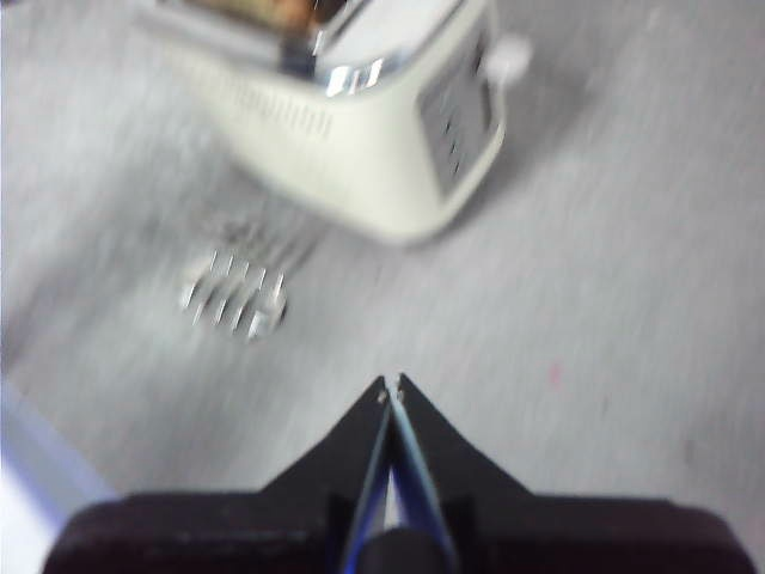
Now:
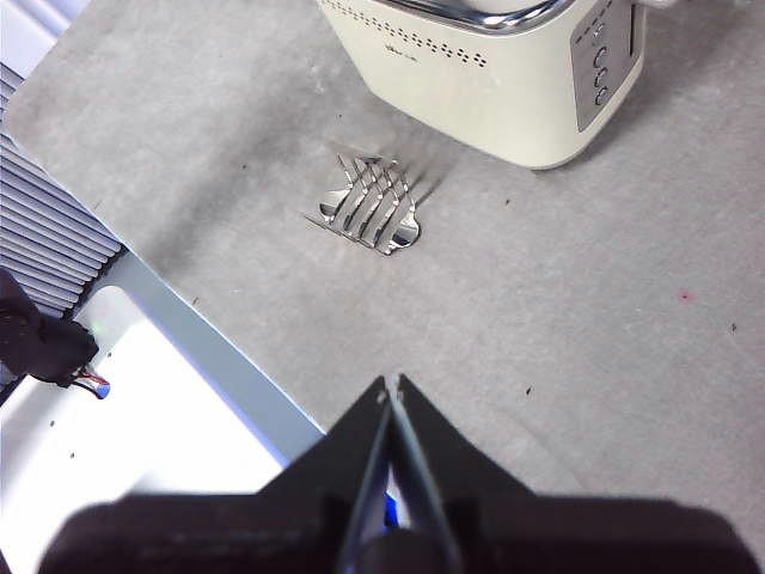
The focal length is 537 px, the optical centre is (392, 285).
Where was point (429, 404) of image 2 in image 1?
on the gripper
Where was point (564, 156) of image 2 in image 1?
[430, 227]
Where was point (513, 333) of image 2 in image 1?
hidden
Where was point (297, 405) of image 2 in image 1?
hidden
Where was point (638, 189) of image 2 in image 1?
[506, 262]
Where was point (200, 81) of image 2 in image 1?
[57, 148]
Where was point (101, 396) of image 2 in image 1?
out of view
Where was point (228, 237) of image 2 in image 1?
[71, 317]
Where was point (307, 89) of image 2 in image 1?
[173, 157]
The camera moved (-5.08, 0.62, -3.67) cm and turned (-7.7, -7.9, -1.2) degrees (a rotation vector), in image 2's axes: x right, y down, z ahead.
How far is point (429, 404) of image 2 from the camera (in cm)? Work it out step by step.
In image 1: it moves with the camera, so can't triangulate
Depth by eye ~ 11.0 cm
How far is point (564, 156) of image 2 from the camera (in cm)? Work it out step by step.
In image 1: (430, 227)
Lens distortion: small
Corrected for the turn = (430, 227) rotated by (7.7, 7.9, 1.2) degrees = (510, 152)
Disparity in x = 510 - 564 = -54 px
Pixels from centre = 510 - 392 = 118 px
Depth = (focal length * move right - pixels from centre * move ahead) / disparity = (537 * (-5.08) - 118 * (-3.67)) / (-54) = (-2727.96 - (-433.06)) / (-54) = -2294.9 / (-54) = 42.5 cm
